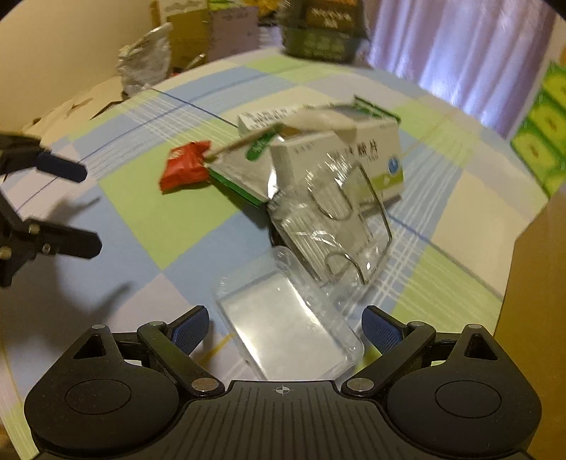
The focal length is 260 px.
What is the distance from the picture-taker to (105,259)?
17.6cm

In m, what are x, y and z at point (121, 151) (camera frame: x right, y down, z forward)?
(-0.190, -0.112, 0.259)

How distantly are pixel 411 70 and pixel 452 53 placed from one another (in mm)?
267

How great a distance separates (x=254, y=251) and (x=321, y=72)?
0.425 metres

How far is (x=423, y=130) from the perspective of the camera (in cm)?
33.6

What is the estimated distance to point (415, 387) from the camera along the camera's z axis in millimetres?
50

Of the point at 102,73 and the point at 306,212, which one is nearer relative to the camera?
the point at 306,212

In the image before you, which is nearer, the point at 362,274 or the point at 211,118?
the point at 362,274

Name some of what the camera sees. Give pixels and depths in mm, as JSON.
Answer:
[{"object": "clamshell tray", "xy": [286, 318], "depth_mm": 166}]

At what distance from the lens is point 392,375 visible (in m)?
0.060

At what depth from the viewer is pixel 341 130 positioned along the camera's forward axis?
0.175 metres

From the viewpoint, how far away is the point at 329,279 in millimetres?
176

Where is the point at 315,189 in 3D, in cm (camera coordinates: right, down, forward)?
(2.3, -3.7, 17.4)

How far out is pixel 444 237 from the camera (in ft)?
0.714

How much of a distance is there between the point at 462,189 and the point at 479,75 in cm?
118.7

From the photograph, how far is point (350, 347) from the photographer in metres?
0.157

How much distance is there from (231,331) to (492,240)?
27.6 cm
